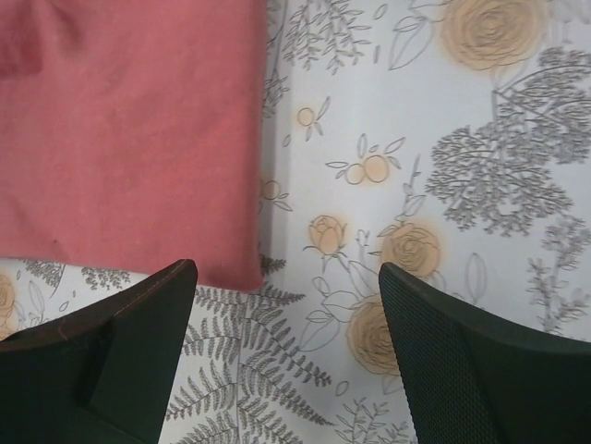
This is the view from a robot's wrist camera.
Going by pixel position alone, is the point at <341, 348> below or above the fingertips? The point at <341, 348> appears below the fingertips in the 2D image.
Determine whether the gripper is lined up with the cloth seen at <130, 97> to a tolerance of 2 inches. No
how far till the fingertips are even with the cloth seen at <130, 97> 79 millimetres or so.
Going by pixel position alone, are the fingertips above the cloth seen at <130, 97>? No.
